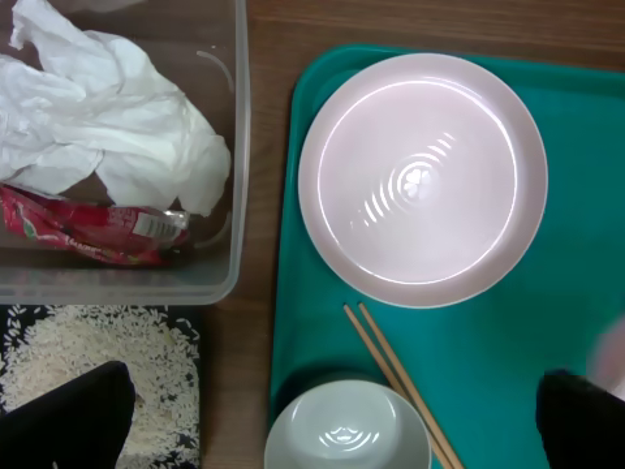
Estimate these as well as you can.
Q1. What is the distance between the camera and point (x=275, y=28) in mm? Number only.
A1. 319

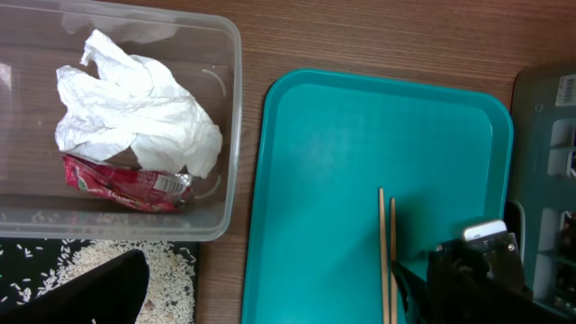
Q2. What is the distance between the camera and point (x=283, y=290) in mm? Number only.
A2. 345

